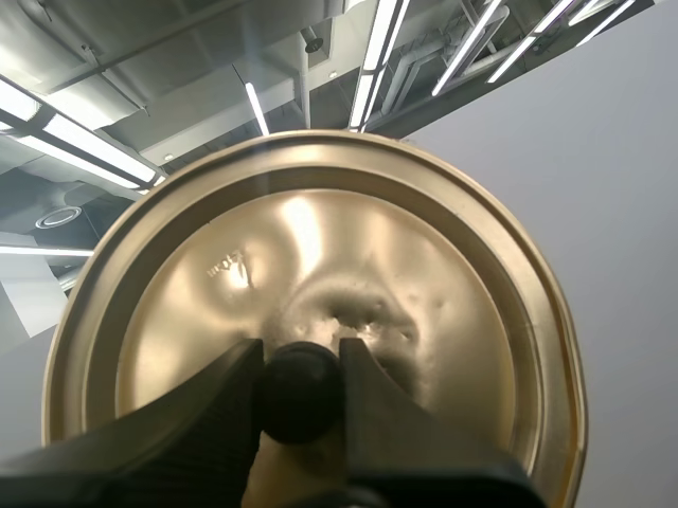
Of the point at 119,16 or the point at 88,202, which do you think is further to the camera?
the point at 88,202

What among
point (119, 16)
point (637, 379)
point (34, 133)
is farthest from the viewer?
point (119, 16)

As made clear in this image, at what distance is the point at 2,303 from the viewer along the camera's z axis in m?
2.16

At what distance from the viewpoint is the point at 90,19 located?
70.54 inches

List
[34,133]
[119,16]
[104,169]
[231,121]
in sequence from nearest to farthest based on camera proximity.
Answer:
[34,133] < [119,16] < [104,169] < [231,121]

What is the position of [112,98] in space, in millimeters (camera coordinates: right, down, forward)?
(-1325, -875, 2313)

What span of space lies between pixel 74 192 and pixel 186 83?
124.5 centimetres

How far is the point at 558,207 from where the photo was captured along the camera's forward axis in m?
0.46

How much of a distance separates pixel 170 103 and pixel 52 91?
0.67 meters

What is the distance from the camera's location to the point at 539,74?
18.73 inches

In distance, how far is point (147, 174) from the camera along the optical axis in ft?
8.60

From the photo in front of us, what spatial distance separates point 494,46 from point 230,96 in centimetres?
231.8

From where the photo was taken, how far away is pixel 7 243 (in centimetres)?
241.3

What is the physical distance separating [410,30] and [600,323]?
2.96 metres

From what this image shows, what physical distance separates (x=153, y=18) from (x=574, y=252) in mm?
2158

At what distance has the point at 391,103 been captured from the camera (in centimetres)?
390.1

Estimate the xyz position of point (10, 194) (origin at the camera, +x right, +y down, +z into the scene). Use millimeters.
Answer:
(-2055, -359, 2489)

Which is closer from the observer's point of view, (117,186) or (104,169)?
(104,169)

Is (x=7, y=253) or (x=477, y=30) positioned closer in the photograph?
(x=7, y=253)

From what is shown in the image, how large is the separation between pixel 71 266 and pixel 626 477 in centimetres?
337.8

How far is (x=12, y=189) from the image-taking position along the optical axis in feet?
8.16

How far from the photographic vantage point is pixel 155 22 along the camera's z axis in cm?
193.6

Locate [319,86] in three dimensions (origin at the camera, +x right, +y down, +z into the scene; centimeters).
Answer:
(-23.2, -142.5, 350.7)
